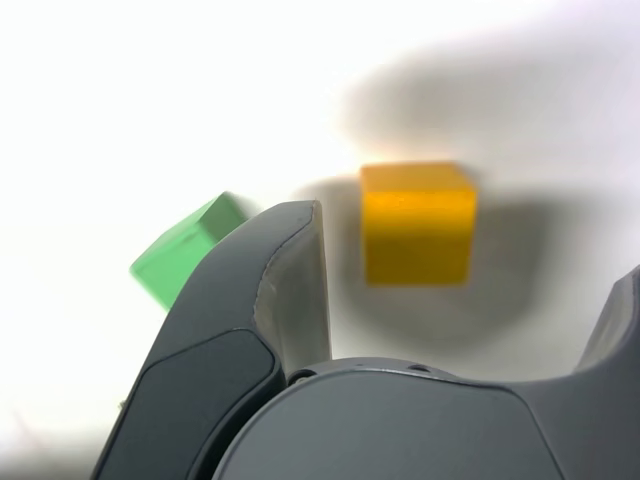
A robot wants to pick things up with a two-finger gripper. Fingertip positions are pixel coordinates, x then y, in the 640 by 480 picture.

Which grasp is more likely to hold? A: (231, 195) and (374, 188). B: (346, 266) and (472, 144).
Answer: B

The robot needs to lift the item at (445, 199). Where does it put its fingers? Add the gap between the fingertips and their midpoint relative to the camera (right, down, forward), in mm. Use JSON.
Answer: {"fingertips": [[333, 213], [478, 212]], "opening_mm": 63, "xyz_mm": [39, -12, 173]}

